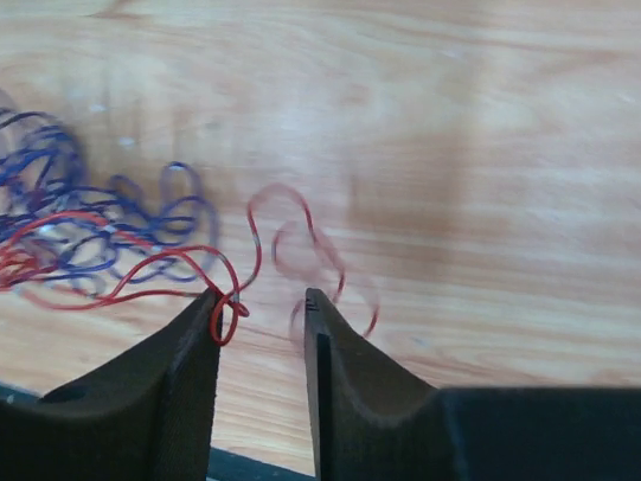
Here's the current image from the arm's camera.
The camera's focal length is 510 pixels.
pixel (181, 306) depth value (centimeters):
23.6
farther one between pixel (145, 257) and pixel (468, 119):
pixel (145, 257)
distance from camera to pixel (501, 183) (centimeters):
18.5
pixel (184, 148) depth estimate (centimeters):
21.7
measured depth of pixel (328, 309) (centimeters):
12.5
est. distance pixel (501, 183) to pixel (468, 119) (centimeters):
2.6
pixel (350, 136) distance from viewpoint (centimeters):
19.6
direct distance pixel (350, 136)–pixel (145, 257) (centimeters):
11.3
